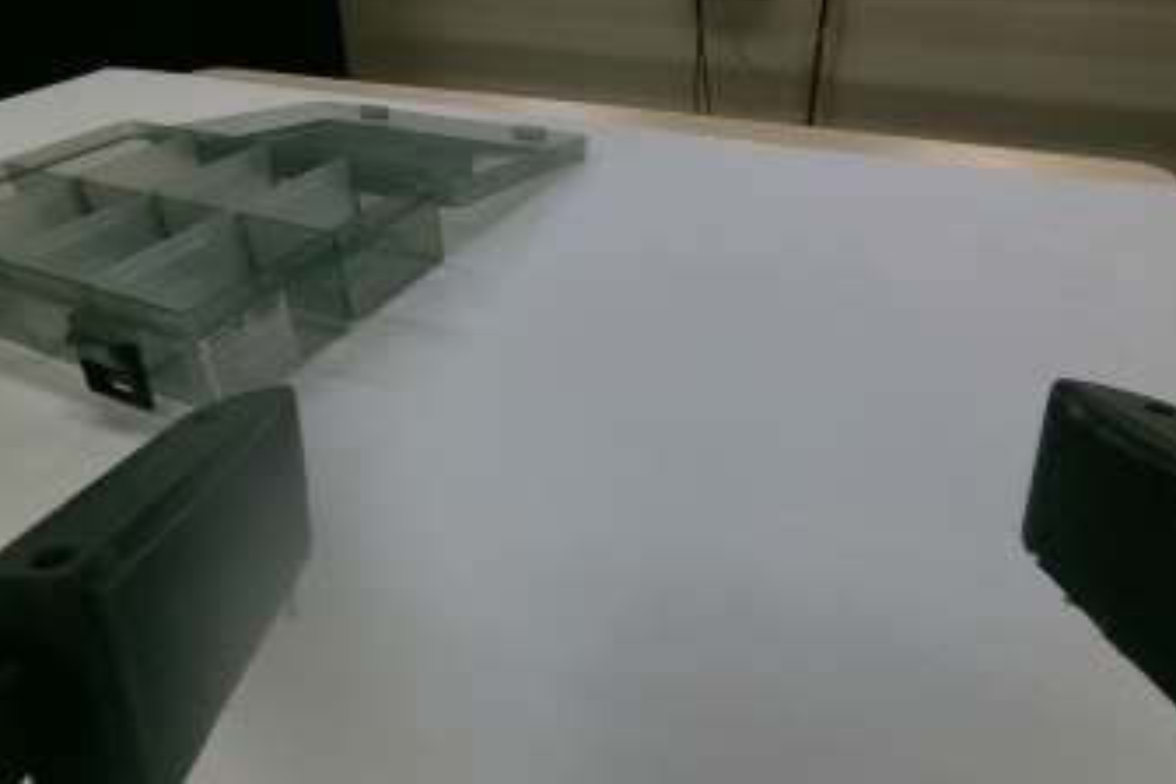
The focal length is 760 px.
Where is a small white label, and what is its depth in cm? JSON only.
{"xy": [250, 351], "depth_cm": 24.4}
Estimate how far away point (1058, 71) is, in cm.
134.5
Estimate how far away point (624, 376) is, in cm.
26.1
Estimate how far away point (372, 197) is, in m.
0.336
